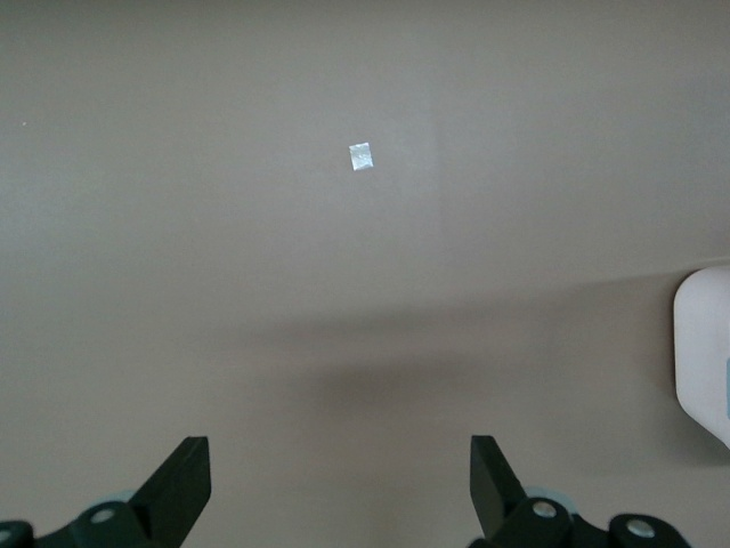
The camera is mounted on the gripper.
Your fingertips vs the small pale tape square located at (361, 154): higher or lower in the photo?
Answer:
lower
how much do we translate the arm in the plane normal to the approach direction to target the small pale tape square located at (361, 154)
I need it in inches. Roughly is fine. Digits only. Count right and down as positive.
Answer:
0, -7
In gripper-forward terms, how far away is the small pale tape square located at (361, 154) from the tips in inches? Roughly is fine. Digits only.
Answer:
15
